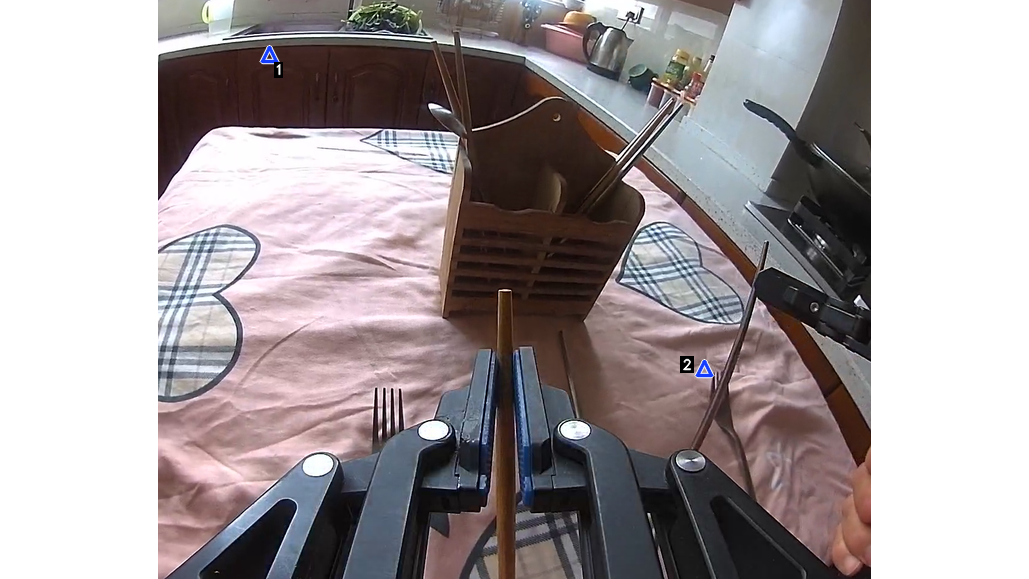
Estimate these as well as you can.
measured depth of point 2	35.9 cm
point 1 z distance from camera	87.5 cm
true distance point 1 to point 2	143.4 cm
